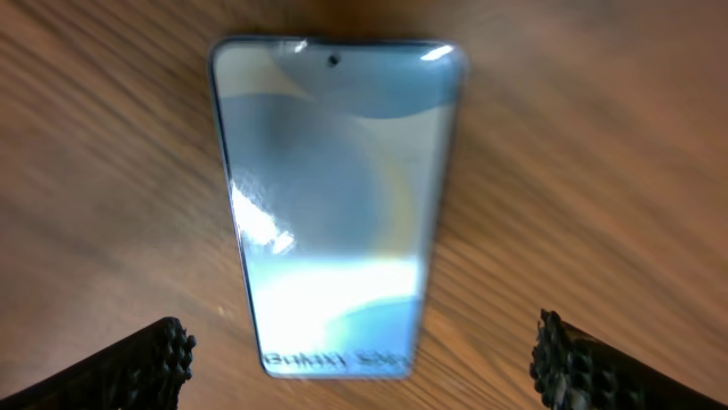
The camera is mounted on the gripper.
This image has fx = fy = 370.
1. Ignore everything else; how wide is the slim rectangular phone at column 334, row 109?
3.0 inches
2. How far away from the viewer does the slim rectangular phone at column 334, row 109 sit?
4.6 inches
